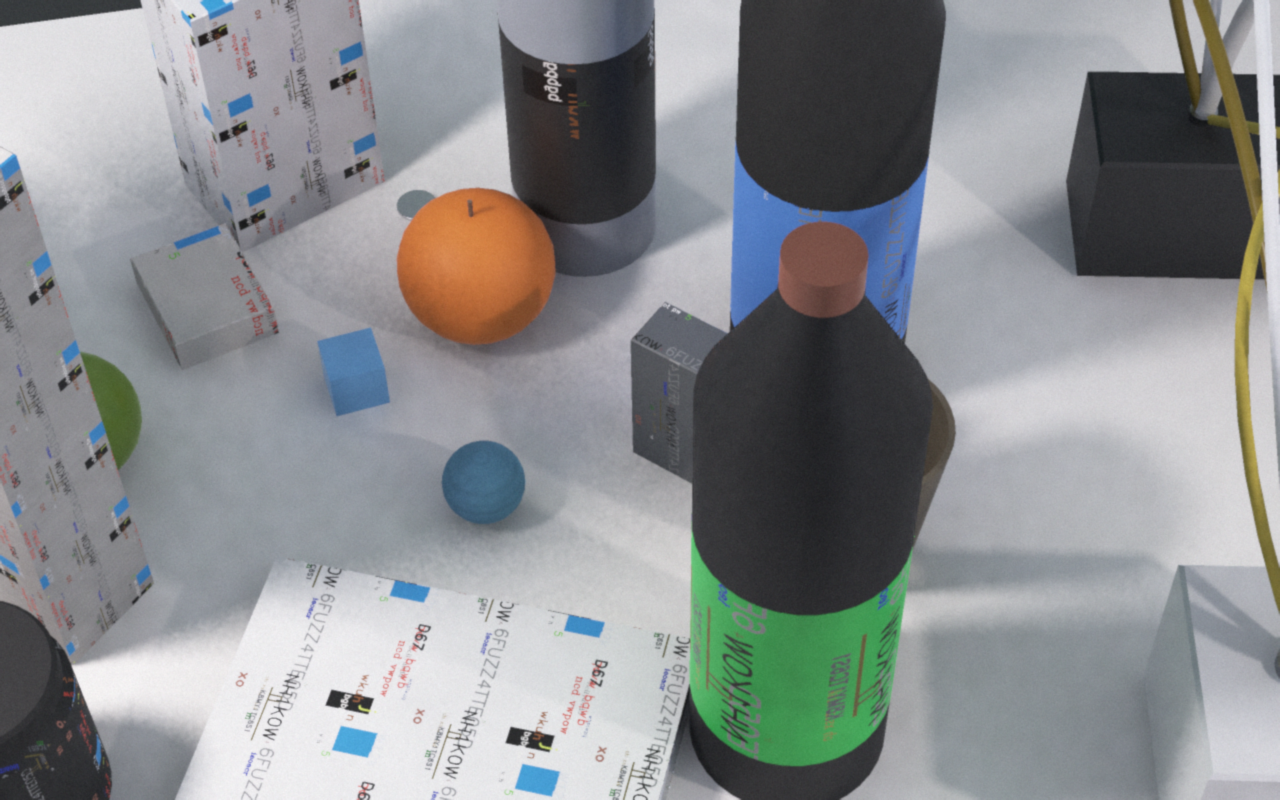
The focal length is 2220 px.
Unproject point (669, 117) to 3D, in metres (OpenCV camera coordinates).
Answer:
(0.016, -0.158, 1.241)

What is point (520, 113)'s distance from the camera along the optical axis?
1.09 meters

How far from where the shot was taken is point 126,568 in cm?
102.0

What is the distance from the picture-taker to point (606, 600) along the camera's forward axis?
103.9cm

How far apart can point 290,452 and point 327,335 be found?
0.252 feet

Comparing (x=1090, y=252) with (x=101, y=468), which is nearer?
(x=101, y=468)

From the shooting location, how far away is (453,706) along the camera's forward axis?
975mm

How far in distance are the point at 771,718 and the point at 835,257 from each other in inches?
9.39

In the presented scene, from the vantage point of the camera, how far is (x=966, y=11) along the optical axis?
1.29 m

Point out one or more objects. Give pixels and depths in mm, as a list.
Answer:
- coin [413,203]: 1199 mm
- ball [483,482]: 1038 mm

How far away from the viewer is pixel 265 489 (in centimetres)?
108.2

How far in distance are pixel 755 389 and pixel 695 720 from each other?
0.23 m

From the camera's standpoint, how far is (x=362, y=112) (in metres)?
1.17

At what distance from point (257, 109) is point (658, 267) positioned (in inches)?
8.77

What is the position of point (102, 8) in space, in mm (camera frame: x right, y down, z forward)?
(-553, -403, 2283)

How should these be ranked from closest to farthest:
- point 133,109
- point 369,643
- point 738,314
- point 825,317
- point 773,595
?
point 825,317, point 773,595, point 369,643, point 738,314, point 133,109

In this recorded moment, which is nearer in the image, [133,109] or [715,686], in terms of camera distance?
[715,686]

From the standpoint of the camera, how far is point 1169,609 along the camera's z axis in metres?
0.95
